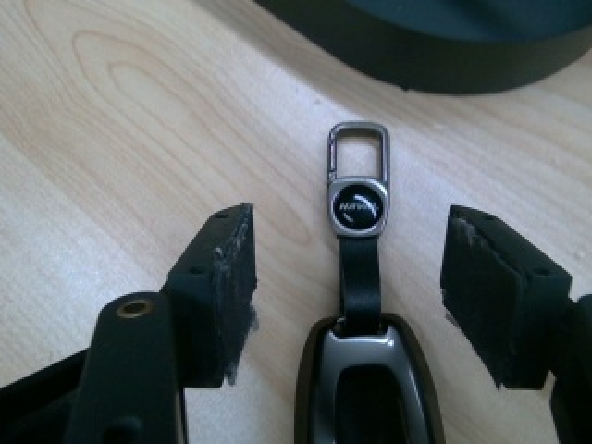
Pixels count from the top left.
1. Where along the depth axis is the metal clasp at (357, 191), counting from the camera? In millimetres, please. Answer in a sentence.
The metal clasp at (357, 191) sits 132 millimetres from the camera.
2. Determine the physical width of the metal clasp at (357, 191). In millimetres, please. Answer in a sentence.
The metal clasp at (357, 191) is roughly 20 millimetres across.
